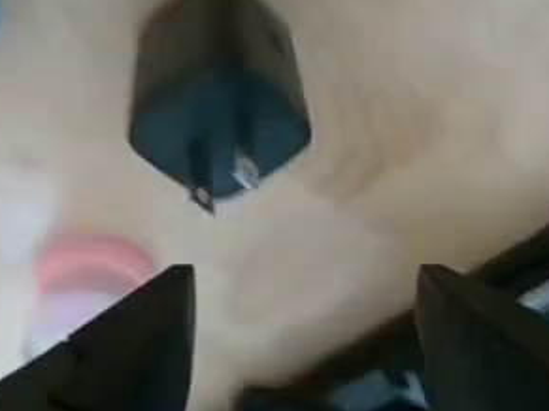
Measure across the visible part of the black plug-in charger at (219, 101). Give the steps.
True size: about 4.8 cm
Endpoints: (151, 17), (276, 171)
Size in pixels = sqrt((276 - 151)^2 + (171 - 17)^2) = 198 px
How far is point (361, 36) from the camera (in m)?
0.15
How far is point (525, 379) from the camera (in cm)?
7.2
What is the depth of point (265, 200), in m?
0.19
